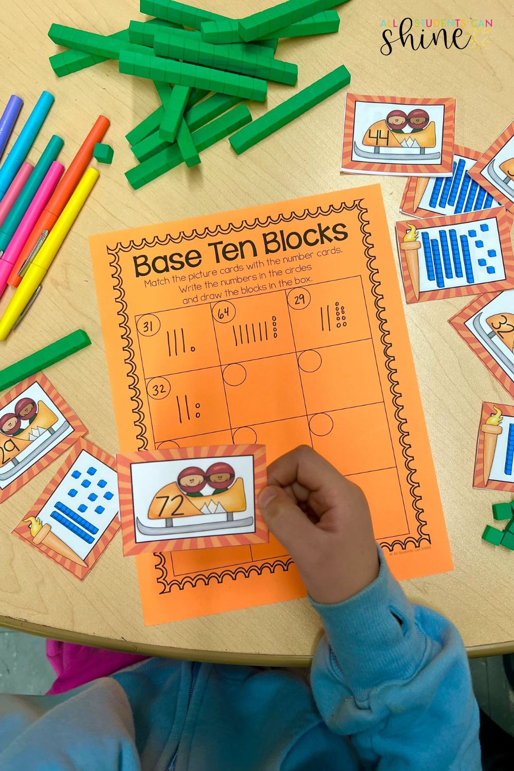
Q: Give me the range from the camera to the orange worksheet.
A: 18.9in
Q: Estimate the camera's range to the bobsled illustration card seen at (192,498).
A: 18.6in
Q: Depth to pixel (251,425), please.
A: 18.8in
Q: Please report the distance between the lens and the marker seen at (61,195).
A: 19.4in
Q: Camera-to-pixel (426,590) range?
A: 18.5in
Q: How far away does the card with blue base ten blocks seen at (75,510) sit from the point where this was shot?
A: 18.9in
Q: How far does pixel (509,374) lie from the point of view of this shot?
A: 19.0in
Q: Given 10in, is pixel (105,0) nearer the camera than that? Yes or no?
A: No
